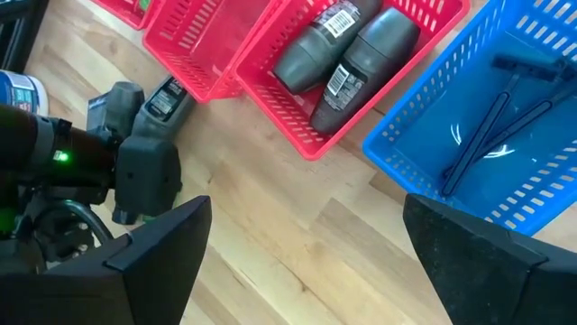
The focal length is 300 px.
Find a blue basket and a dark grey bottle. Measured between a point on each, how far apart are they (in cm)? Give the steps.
Blue basket: pixel (516, 190), depth ≈ 21.7 cm
Dark grey bottle: pixel (377, 54), depth ≈ 22.2 cm
Gap in the image plane ≈ 14.5 cm
Depth gap = 22.2 − 21.7 = 0.5 cm
Total distance = √(gap in the image plane² + depth gap²) = √(14.5² + 0.5²) = 14.5 cm
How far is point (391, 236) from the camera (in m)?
0.263
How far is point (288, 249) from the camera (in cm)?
30.0
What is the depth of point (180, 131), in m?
0.355
